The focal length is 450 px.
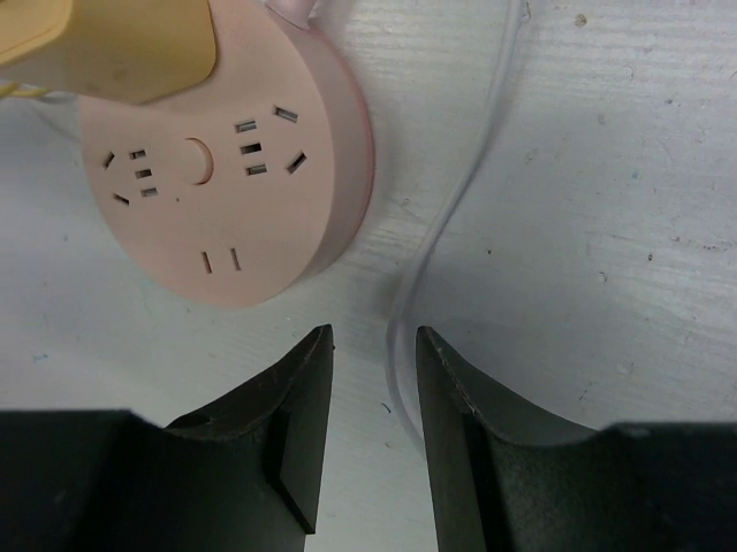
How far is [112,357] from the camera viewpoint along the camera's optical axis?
0.236 metres

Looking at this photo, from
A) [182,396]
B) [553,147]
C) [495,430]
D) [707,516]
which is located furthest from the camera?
[182,396]

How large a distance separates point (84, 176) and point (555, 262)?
0.201 metres

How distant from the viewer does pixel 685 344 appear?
13.5cm

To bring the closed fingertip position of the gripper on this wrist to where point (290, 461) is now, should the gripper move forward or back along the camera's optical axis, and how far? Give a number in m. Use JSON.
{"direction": "back", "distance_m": 0.071}

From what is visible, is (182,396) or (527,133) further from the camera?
(182,396)

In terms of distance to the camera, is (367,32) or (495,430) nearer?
(495,430)

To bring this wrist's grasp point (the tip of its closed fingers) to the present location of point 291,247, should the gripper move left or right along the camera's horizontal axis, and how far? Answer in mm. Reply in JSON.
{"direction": "left", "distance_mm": 25}

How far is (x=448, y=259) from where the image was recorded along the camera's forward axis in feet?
0.502

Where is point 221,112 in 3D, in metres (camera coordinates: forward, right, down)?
(0.133, -0.046, -0.051)

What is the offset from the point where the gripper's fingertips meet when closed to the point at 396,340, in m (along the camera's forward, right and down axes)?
(0.021, 0.008, 0.004)

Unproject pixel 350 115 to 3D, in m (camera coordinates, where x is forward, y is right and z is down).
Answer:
(0.137, -0.008, -0.051)

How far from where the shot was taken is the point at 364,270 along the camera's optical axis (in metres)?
0.166

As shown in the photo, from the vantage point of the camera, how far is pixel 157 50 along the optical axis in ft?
0.360

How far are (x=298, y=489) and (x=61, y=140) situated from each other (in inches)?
7.81

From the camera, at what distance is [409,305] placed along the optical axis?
0.164 meters

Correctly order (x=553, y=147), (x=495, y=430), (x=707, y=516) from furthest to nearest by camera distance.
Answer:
(x=553, y=147) > (x=495, y=430) > (x=707, y=516)

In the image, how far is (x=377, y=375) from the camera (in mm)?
179

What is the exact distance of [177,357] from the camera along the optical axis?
21.7cm

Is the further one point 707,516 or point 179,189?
point 179,189

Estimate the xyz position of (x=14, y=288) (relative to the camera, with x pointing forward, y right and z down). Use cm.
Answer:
(24.8, -20.1, 0.3)

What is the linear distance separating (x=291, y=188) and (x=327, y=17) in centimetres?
5.7

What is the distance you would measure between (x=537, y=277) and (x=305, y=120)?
0.280ft

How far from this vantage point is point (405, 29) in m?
0.135

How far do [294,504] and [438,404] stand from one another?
0.113 ft

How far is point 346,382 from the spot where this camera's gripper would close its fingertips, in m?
0.044

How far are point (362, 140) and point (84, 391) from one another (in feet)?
0.738
